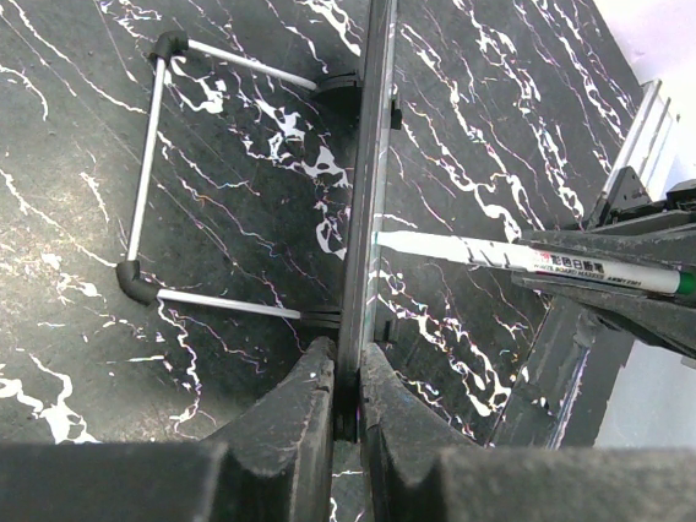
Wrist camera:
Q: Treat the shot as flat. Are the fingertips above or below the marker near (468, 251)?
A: below
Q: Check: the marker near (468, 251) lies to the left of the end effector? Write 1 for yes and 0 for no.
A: 0
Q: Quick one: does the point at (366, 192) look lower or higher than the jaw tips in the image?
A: higher
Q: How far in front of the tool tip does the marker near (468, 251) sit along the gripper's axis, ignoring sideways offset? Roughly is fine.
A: roughly 6cm
